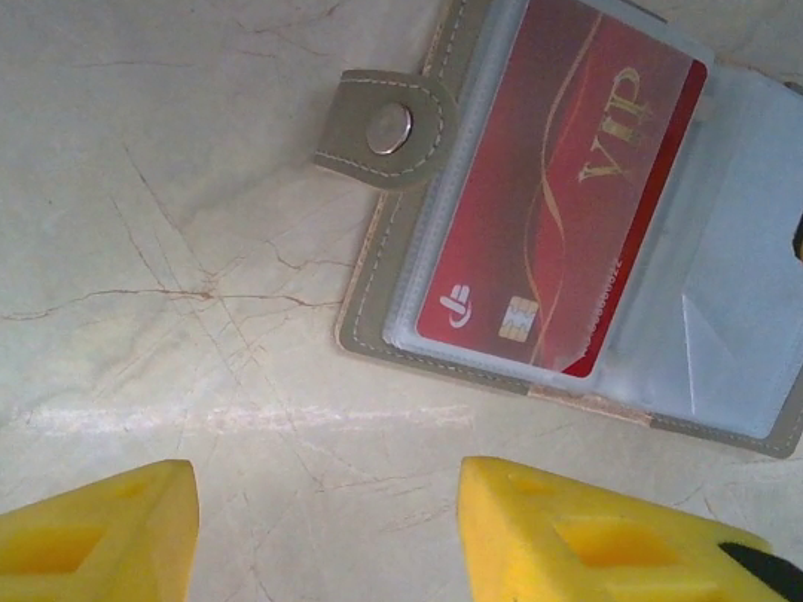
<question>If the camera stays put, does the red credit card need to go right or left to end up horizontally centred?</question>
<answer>left</answer>
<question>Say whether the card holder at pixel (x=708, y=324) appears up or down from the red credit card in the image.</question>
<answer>down</answer>
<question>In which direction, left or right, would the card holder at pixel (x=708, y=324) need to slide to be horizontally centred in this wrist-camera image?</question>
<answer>left</answer>
